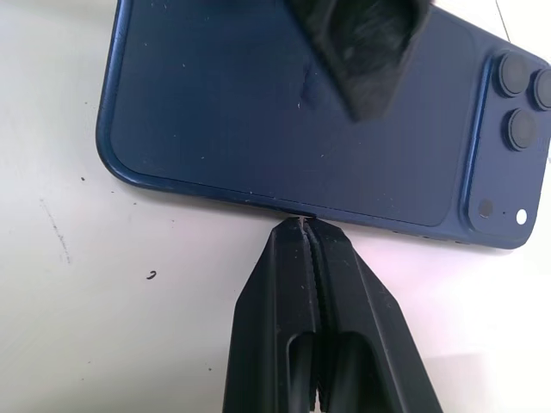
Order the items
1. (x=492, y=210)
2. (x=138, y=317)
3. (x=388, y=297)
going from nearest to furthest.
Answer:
(x=388, y=297) < (x=138, y=317) < (x=492, y=210)

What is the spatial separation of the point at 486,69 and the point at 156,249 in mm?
134

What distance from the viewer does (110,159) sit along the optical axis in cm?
8.1

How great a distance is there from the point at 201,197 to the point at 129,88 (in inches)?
1.26

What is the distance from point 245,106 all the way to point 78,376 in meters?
0.084

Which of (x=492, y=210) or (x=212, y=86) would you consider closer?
(x=212, y=86)

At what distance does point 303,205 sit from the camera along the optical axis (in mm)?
95

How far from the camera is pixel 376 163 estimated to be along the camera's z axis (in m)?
0.106

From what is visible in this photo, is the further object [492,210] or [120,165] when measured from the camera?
[492,210]

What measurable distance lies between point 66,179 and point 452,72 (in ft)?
0.428

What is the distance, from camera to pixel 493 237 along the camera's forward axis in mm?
129

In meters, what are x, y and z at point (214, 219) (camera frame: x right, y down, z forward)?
(-0.017, 0.004, 0.102)

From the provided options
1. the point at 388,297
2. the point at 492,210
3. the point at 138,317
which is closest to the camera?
the point at 388,297

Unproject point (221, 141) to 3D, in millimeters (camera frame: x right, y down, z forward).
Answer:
(-13, -17, 90)

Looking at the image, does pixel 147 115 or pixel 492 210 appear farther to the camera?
pixel 492 210

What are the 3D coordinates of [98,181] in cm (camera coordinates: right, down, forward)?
(-4.8, -0.7, 9.4)

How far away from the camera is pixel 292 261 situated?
70mm

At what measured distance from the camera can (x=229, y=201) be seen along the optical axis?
3.55 inches

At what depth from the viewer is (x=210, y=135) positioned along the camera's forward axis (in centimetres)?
8.9

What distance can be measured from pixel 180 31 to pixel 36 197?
0.190 ft

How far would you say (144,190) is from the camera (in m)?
0.098

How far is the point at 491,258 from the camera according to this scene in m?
0.147
